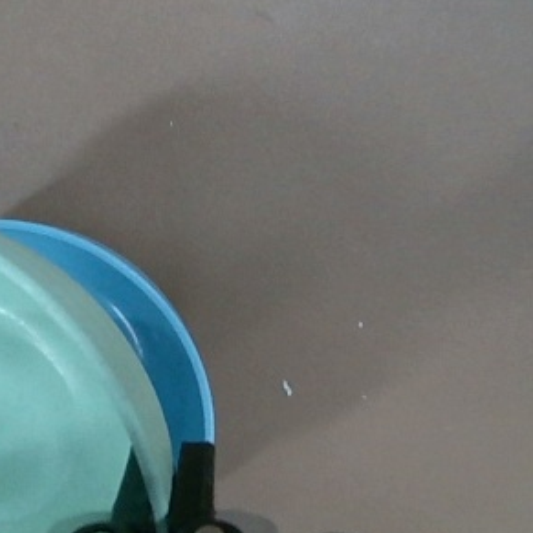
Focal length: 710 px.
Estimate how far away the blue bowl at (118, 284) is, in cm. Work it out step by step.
Real span ≈ 8.7 cm
Opposite edges: (45, 226), (213, 429)
Apparent span = √((213 − 45)² + (429 − 226)²) = 264 px
Distance from the camera = focal length × real span ÷ apparent span = 710 × 8.7 ÷ 264 = 23.4 cm
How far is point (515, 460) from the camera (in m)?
0.272
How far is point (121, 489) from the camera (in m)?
0.138
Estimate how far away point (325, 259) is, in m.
0.264
